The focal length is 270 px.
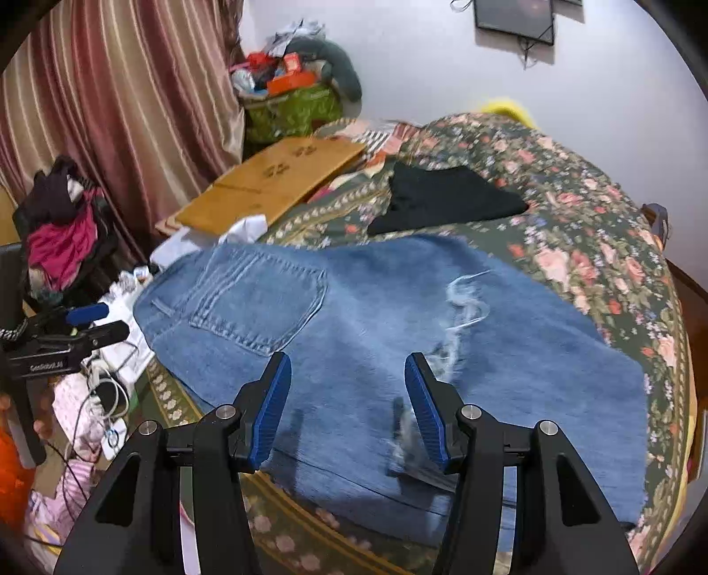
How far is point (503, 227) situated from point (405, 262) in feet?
0.514

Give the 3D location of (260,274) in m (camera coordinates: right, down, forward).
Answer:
(-0.092, -0.021, 0.278)

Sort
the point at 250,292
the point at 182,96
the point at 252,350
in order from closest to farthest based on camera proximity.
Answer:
the point at 252,350
the point at 250,292
the point at 182,96

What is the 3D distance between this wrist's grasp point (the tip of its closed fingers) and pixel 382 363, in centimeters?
5.2

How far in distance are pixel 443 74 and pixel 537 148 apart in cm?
95.3

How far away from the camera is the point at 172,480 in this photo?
0.176 ft

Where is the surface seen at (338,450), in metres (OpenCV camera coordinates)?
(-0.005, 0.088, 0.135)

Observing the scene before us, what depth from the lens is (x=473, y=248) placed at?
213 mm

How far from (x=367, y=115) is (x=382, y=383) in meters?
1.748

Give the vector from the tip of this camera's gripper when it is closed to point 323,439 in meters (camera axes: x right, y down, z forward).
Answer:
(-0.015, 0.047, 0.011)

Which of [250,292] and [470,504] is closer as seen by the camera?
[470,504]

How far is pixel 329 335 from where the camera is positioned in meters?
0.206

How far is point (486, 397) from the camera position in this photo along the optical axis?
15.1 centimetres

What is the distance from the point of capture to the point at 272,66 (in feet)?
3.884

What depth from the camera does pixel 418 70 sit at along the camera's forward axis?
3.549 feet

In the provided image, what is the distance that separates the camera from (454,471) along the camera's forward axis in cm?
6.2

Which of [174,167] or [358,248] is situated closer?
[358,248]

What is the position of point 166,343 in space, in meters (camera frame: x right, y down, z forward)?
(-0.180, 0.050, 0.226)

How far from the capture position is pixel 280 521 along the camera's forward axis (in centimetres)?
10.7

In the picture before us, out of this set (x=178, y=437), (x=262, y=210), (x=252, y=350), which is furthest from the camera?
(x=262, y=210)

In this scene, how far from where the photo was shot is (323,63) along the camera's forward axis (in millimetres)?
1118

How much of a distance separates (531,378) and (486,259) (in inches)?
4.01

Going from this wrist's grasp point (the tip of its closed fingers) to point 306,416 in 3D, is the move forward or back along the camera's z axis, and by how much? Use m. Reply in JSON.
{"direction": "forward", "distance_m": 0.024}

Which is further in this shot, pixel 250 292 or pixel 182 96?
pixel 182 96

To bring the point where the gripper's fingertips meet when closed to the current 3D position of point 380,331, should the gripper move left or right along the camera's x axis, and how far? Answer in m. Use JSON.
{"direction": "right", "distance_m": 0.023}

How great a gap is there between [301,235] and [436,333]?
27.3 centimetres

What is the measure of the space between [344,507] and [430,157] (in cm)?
65.0
